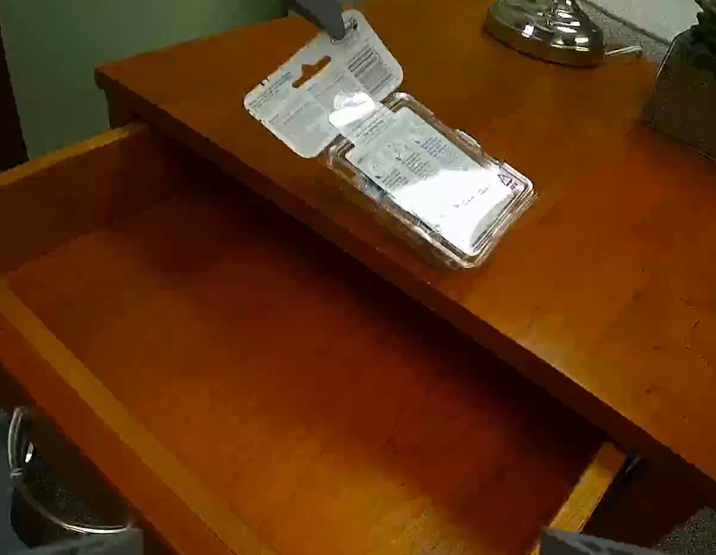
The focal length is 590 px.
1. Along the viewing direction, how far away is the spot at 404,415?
0.403 metres
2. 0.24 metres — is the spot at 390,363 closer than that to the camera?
no
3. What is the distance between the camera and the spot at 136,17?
0.918 metres
